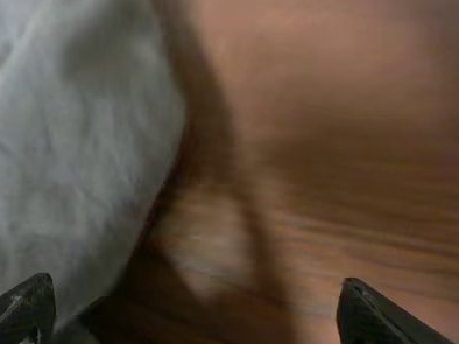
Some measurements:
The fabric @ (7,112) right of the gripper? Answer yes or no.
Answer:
no
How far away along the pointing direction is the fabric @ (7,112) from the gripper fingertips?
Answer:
9.5 cm
